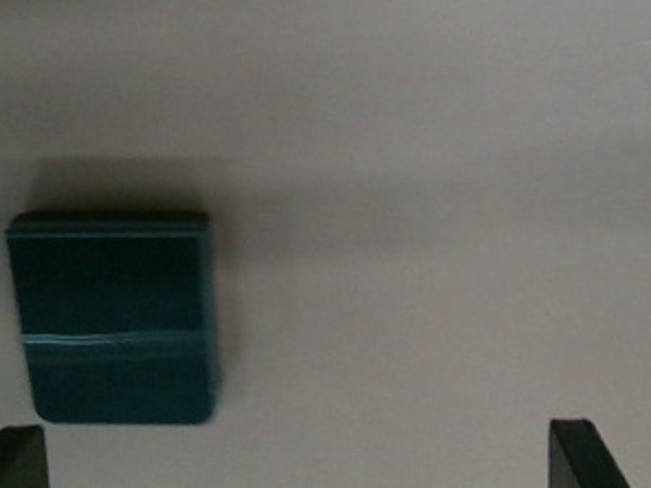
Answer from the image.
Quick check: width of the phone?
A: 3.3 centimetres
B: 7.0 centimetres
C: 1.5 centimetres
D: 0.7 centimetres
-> B: 7.0 centimetres
